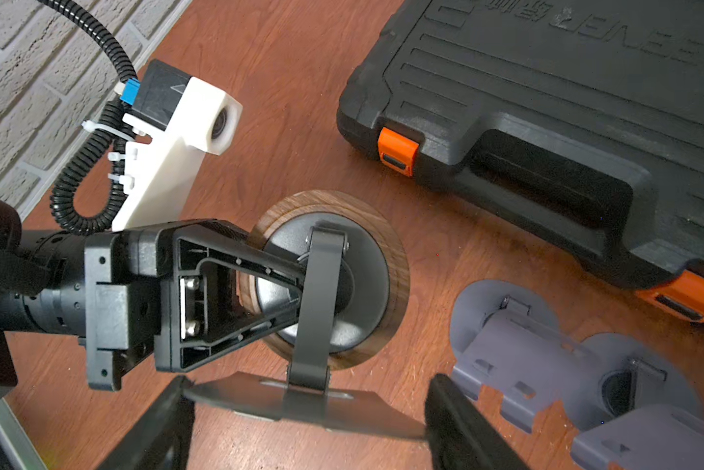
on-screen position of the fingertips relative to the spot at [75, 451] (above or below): above
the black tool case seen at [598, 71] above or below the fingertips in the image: above
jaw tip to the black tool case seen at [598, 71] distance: 31.4 centimeters
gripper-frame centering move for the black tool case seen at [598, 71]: 22.2 centimeters to the right, 6.0 centimeters up
